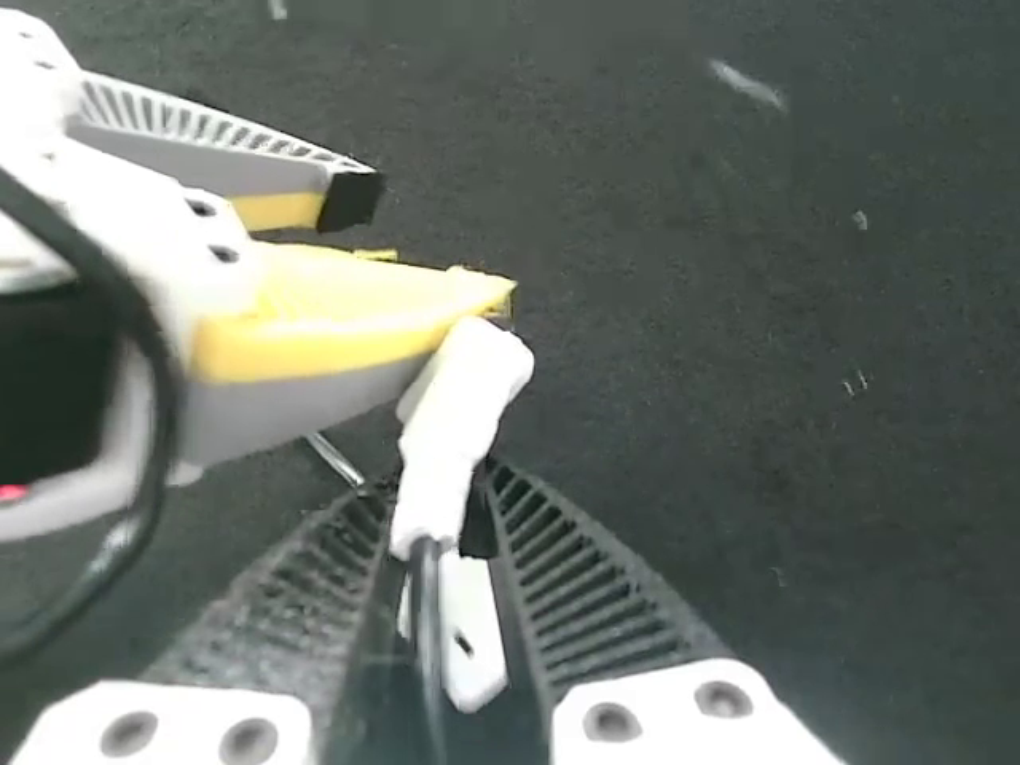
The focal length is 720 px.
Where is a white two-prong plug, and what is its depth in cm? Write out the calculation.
Position in the image: (462, 399)
Edge pixels: (392, 552), (494, 325)
Apparent size = sqrt((494 - 392)^2 + (552 - 325)^2) = 249 px
True size: about 3.7 cm
Depth = focal length * true size / apparent size = 720 * 3.7 / 249 = 10.7 cm
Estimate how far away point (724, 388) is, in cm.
21.6
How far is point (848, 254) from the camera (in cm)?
24.0
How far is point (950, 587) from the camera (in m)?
0.18
